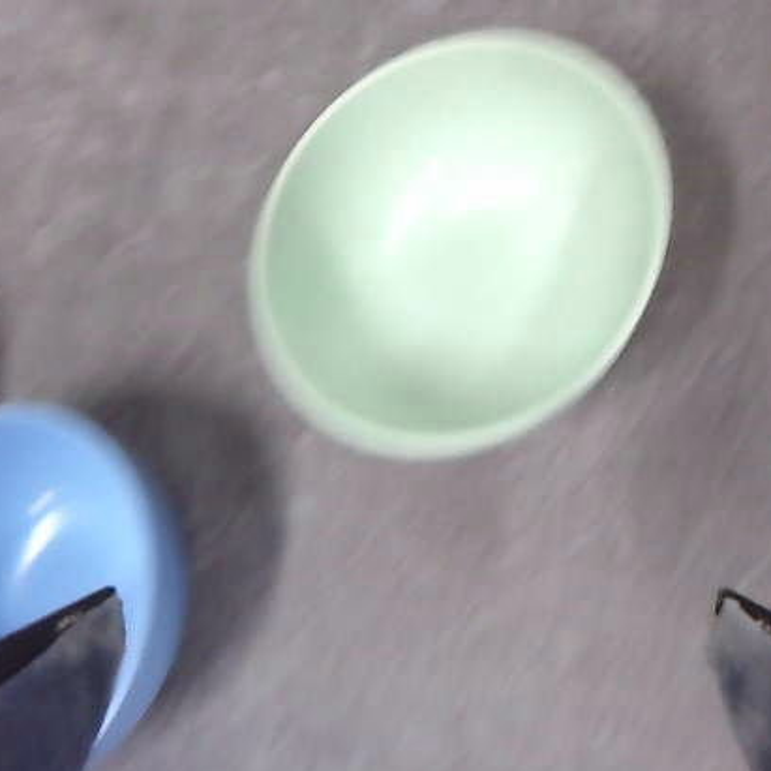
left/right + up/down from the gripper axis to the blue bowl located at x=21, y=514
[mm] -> Left: 164 mm / down: 80 mm.
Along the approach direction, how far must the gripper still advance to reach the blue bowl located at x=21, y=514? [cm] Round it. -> 20 cm.
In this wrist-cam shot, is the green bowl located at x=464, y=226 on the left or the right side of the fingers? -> Right.
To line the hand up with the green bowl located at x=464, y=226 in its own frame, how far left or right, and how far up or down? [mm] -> Right: 17 mm / up: 34 mm.
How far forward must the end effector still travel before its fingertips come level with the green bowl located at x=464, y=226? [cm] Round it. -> 22 cm.
